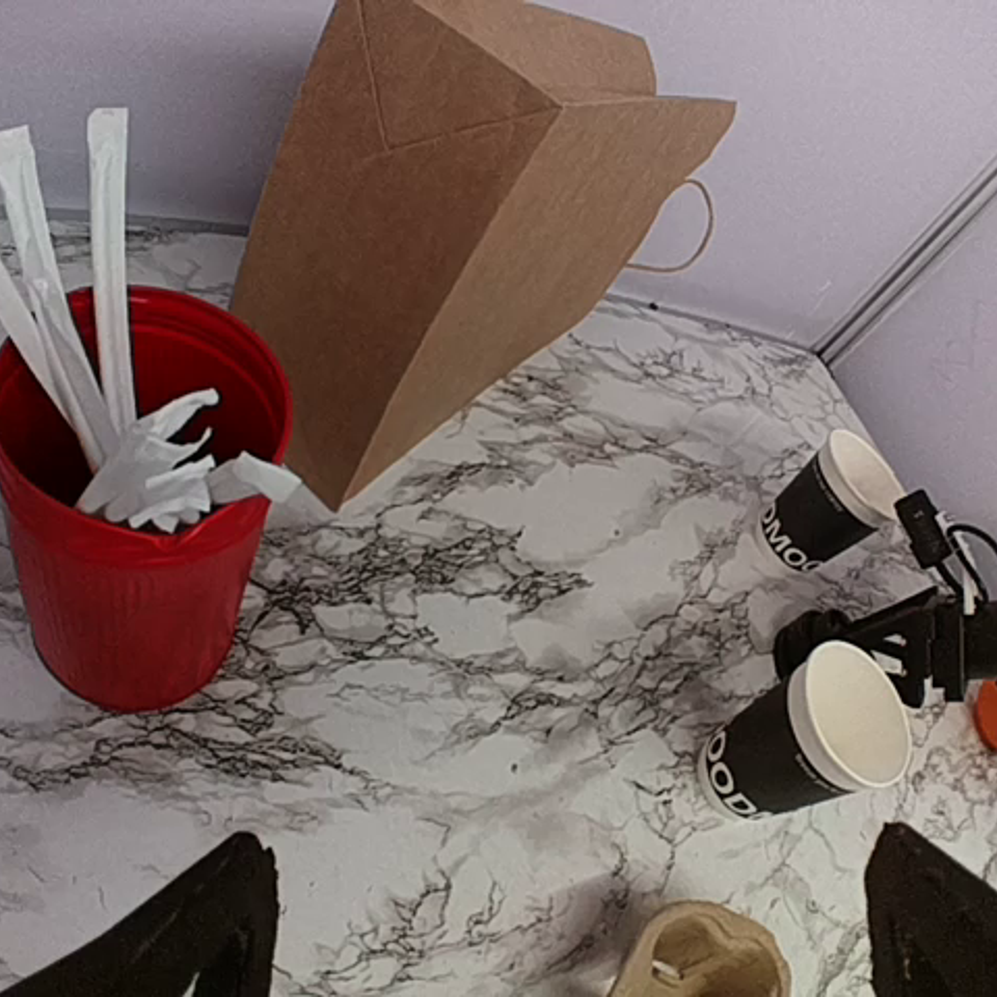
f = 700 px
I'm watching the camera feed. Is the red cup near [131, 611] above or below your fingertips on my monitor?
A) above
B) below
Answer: A
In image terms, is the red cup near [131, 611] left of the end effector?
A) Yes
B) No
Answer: A
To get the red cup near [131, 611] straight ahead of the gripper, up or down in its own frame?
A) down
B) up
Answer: A
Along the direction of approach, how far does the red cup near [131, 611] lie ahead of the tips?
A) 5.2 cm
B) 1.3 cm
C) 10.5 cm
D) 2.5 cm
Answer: C
